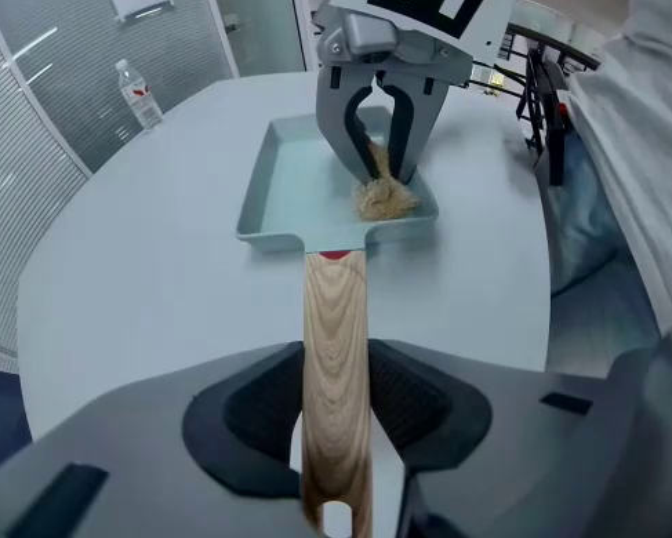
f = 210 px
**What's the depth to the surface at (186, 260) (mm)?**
185 mm.

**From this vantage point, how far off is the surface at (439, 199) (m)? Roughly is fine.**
0.19 m.

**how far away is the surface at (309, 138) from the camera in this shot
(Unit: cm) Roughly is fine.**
24 cm.

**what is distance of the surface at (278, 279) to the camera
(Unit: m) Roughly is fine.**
0.17 m.

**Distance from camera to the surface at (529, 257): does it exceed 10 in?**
No.

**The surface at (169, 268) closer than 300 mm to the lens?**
Yes.

